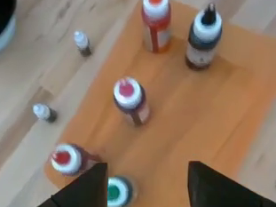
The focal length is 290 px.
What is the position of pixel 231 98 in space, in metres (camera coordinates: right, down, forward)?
(0.120, -0.005, 0.381)

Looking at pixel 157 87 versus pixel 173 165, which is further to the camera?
pixel 157 87

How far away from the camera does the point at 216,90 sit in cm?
38.7

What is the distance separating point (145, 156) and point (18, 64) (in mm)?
236

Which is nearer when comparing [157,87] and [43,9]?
[157,87]

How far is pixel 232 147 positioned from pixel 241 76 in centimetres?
9.5

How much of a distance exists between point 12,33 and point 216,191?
0.442m

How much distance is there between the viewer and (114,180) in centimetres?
27.2

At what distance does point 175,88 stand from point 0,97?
0.255 meters

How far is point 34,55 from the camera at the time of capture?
0.430 m

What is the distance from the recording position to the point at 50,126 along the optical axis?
39.7 cm

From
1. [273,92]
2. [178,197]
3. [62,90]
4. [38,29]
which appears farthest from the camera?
[38,29]

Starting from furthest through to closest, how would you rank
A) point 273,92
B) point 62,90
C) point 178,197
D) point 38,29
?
point 38,29 > point 62,90 > point 273,92 > point 178,197

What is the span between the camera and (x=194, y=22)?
0.311m

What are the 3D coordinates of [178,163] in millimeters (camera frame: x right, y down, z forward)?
(52, 77, 365)

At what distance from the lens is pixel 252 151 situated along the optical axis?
1.183ft

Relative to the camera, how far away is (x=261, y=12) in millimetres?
411

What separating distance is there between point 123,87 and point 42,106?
0.129 meters

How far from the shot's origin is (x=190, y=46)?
34.4 centimetres

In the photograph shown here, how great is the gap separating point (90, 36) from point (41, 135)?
16.0 centimetres

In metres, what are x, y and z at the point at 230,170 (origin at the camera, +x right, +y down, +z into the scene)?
(0.114, 0.083, 0.357)

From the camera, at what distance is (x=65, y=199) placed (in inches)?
2.81

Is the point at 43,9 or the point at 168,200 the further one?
the point at 43,9
